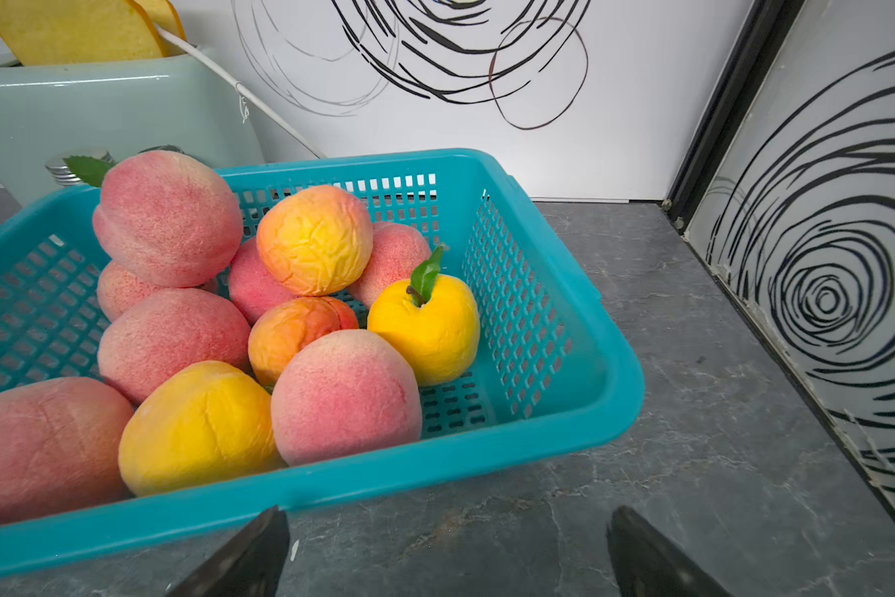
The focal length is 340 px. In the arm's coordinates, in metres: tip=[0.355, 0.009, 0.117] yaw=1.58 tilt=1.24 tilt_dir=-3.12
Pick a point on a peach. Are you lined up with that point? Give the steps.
Peach: at (166, 219)
Spot straight below the gripper: (456, 564)
Error right in the picture ≈ -0.171 m
Error up in the picture ≈ 0.137 m
Picture right, in the arm's axes = (cos(yaw), sin(yaw)) = (cos(1.58), sin(1.58)) = (-0.009, 1.000)
Picture up, in the arm's axes = (-sin(yaw), cos(yaw)) = (-1.000, -0.009)
Move = error right × picture right + error up × picture up = -0.171 × (-0.009, 1.000) + 0.137 × (-1.000, -0.009) = (-0.135, -0.172) m
Target = tip + move = (0.355, 0.009) + (-0.135, -0.172) = (0.220, -0.163) m
Length of the move = √((-0.135)² + (-0.172)²) = 0.219 m
Lined up (within 0.02 m)? 0.219 ≥ 0.02, so no
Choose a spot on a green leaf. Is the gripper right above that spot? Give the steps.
Green leaf: at (426, 271)
Spot straight below the gripper: (456, 564)
Error right in the picture ≈ -0.019 m
Error up in the picture ≈ 0.139 m
Picture right, in the arm's axes = (cos(yaw), sin(yaw)) = (cos(1.58), sin(1.58)) = (-0.009, 1.000)
Picture up, in the arm's axes = (-sin(yaw), cos(yaw)) = (-1.000, -0.009)
Move = error right × picture right + error up × picture up = -0.019 × (-0.009, 1.000) + 0.139 × (-1.000, -0.009) = (-0.139, -0.020) m
Target = tip + move = (0.355, 0.009) + (-0.139, -0.020) = (0.216, -0.011) m
Length of the move = √((-0.139)² + (-0.020)²) = 0.140 m
Lined up (within 0.02 m)? 0.140 ≥ 0.02, so no
